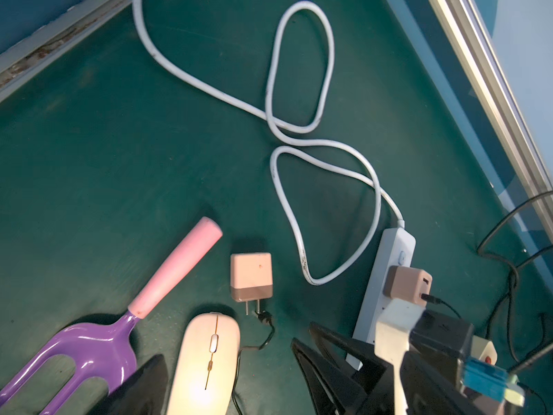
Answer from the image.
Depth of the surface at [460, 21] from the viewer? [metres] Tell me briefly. The surface at [460, 21] lies at roughly 0.330m from the camera.
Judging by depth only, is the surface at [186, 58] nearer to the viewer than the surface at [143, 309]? no
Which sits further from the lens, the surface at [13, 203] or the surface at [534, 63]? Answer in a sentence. Of the two, the surface at [534, 63] and the surface at [13, 203], the farther is the surface at [534, 63].
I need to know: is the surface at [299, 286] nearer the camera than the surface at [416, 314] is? no
